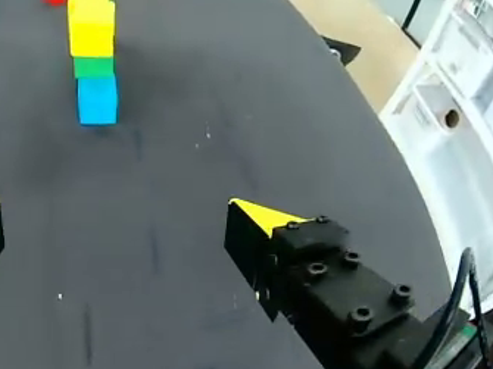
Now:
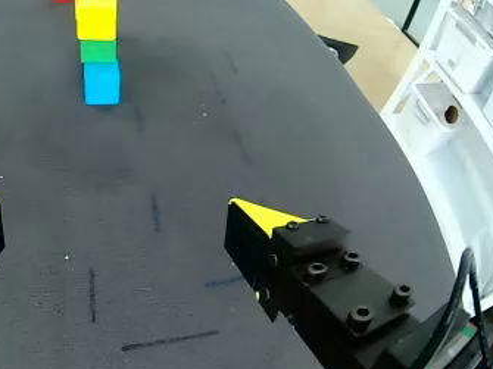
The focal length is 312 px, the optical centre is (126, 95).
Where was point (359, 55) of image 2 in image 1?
[361, 55]
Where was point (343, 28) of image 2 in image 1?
[343, 26]
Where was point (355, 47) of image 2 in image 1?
[357, 49]
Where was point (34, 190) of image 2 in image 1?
[25, 216]
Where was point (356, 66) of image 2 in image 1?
[357, 67]
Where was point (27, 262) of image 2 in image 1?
[19, 293]
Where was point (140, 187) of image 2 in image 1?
[136, 214]
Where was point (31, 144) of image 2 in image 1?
[22, 165]
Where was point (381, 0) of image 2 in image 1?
out of view
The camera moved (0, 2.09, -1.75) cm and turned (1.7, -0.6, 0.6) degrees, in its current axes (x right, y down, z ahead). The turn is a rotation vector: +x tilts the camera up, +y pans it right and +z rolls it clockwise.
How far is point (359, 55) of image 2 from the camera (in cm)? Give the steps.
Same point in image 1: (361, 55)
Lens distortion: too large to triangulate
Estimated depth ~ 184.2 cm
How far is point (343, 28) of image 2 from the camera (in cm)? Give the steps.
Same point in image 1: (343, 26)
Lens distortion: too large to triangulate
Estimated depth ~ 212.7 cm
